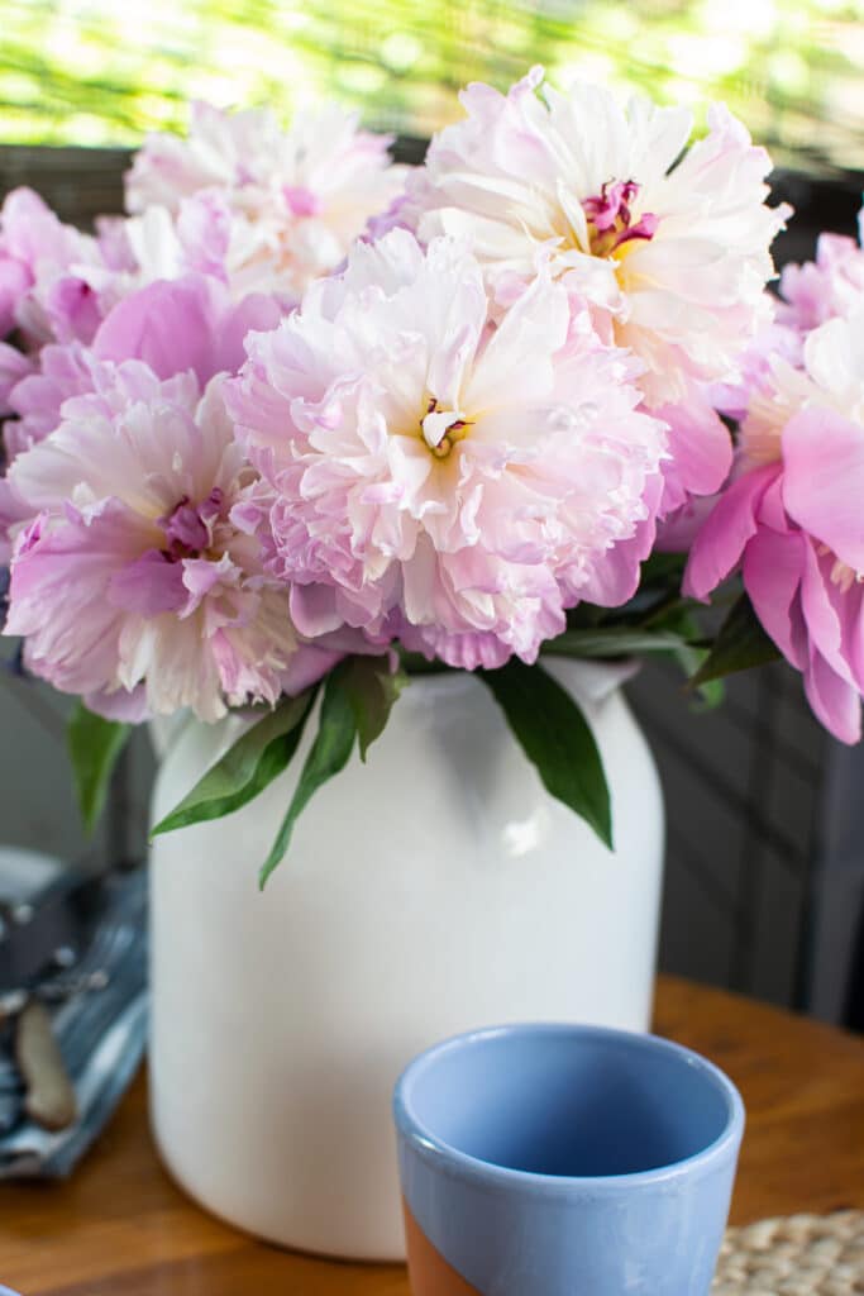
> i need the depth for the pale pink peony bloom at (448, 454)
Approximately 60.8 centimetres.
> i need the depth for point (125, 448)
Approximately 64.4 centimetres.
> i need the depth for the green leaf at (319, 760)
Approximately 71.2 centimetres.
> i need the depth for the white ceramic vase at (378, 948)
Approximately 76.1 centimetres.
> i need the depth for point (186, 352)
Approximately 68.3 centimetres.
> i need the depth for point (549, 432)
Approximately 58.9 centimetres.
